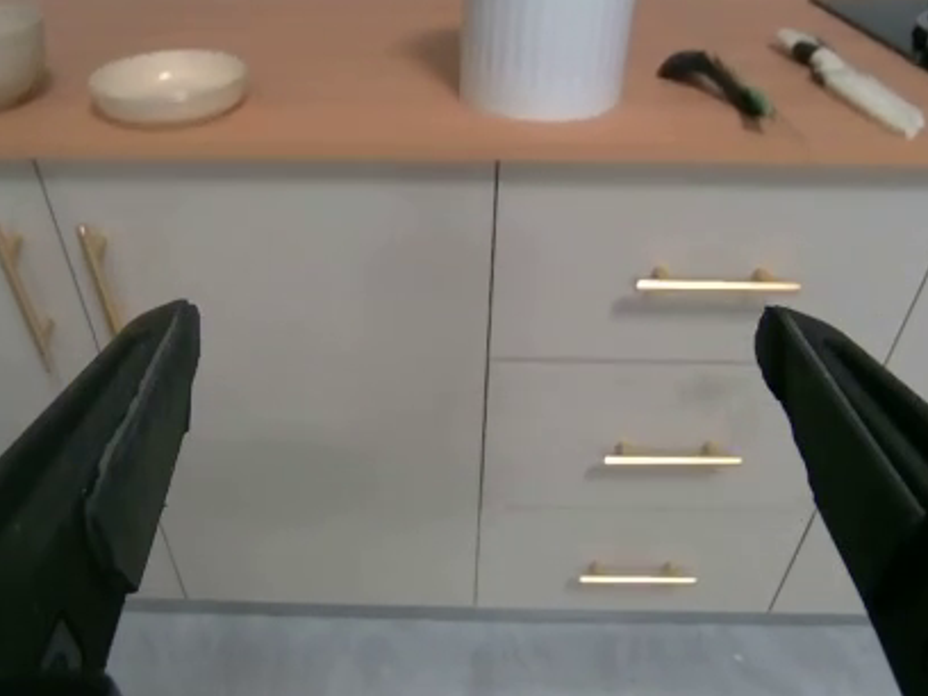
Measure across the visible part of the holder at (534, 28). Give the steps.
Actual size ≈ 12.9 cm
Opposite edges: (462, 28), (628, 28)
Size in pixels = 628 − 462 = 166 px
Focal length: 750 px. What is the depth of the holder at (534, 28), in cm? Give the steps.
Depth = focal length × actual size ÷ size in pixels = 750 × 12.9 ÷ 166 = 58.3 cm
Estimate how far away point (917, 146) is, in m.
0.576
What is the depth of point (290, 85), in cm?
67.0
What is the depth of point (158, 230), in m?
0.643
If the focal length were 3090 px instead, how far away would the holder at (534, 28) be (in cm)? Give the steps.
Depth = focal length × actual size ÷ size in pixels = 3090 × 12.9 ÷ 166 = 240.1 cm
